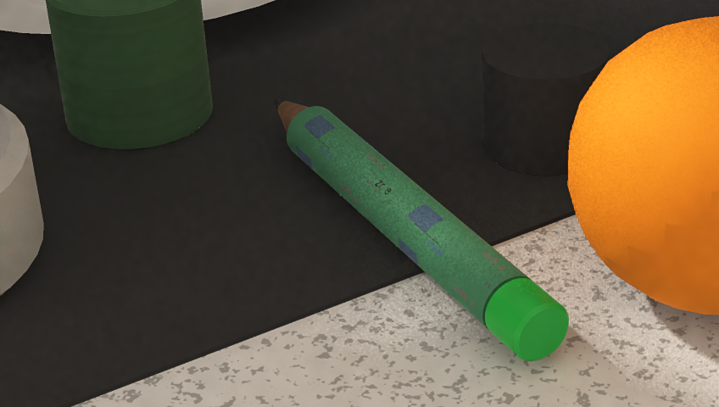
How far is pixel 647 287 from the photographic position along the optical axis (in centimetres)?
38.8

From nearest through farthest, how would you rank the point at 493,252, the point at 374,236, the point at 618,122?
the point at 618,122, the point at 493,252, the point at 374,236

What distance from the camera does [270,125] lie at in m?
0.498

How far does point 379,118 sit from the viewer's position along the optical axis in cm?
49.8

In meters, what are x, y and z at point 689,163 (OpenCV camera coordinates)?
(0.075, -0.009, 0.364)

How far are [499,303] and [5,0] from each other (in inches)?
10.22

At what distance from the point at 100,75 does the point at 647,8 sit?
196 millimetres

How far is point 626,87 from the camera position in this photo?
380 millimetres

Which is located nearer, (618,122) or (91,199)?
(618,122)

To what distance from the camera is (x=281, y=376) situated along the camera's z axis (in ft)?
1.286

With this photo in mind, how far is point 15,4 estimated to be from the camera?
1.847 ft

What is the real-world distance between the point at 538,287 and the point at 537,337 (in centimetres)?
1.3

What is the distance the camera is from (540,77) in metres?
0.448

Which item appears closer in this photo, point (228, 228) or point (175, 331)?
point (175, 331)

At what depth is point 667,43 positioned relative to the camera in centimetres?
38.3

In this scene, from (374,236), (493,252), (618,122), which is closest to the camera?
(618,122)

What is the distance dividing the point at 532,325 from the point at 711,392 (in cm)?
4.5

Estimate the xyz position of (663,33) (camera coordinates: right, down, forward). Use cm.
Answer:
(7.4, -4.1, 39.0)

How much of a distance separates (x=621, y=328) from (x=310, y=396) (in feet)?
0.265

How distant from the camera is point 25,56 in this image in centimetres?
54.8

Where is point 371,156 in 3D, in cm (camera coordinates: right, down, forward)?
(0.3, -1.3, 44.6)

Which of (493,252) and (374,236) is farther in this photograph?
(374,236)
